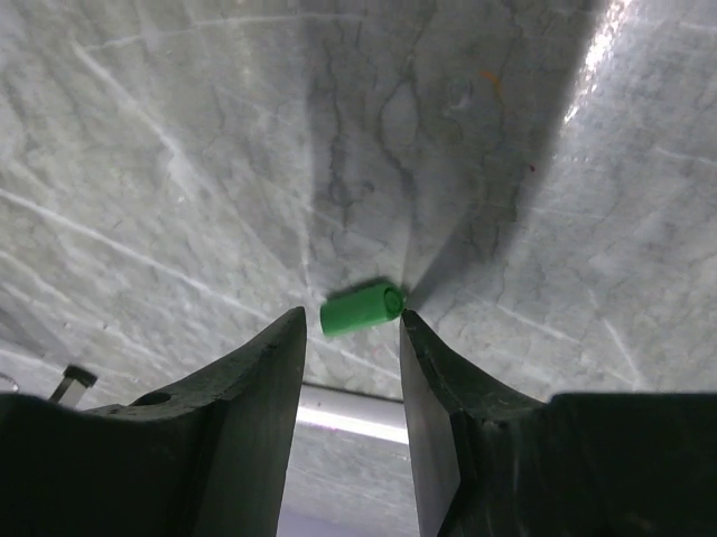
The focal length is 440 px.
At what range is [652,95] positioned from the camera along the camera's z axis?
0.077 m

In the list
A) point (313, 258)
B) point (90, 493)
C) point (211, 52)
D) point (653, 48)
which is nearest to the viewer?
point (90, 493)

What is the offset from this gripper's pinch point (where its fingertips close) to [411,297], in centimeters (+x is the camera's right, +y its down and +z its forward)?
(2.0, -0.8, -0.5)

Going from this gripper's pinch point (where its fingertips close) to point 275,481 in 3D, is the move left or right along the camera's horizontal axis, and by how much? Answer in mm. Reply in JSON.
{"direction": "left", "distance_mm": 17}

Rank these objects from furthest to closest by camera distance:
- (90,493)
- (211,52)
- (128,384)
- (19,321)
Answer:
(128,384) → (19,321) → (211,52) → (90,493)

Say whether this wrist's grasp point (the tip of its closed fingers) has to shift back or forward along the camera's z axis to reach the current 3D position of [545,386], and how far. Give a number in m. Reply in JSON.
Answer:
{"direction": "forward", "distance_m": 0.021}

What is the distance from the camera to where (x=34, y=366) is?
0.360 meters

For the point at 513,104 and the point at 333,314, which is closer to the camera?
the point at 513,104

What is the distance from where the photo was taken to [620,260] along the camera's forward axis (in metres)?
0.109

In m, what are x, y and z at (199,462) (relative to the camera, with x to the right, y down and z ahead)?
(-0.023, 0.027, 0.060)

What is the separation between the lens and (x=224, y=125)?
107 millimetres

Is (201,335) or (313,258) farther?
(201,335)

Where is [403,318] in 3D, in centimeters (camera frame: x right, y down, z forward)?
(1.1, 1.6, 13.3)

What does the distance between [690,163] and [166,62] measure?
111 mm

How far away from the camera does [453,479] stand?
61 millimetres

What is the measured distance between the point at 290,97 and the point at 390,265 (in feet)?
0.190

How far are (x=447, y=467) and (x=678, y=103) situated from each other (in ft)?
0.241

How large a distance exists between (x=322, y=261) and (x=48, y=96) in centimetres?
8.5

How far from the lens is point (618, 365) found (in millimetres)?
146

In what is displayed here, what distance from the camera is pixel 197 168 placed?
12.1 centimetres

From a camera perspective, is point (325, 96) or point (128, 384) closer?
point (325, 96)

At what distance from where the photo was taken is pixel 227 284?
0.168 meters

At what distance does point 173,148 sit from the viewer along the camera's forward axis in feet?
0.384

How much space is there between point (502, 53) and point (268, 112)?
0.052 m

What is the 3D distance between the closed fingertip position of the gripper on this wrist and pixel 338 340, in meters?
0.035

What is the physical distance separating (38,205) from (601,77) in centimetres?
17.9

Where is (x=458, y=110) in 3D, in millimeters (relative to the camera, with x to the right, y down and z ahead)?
(18, -31, 88)
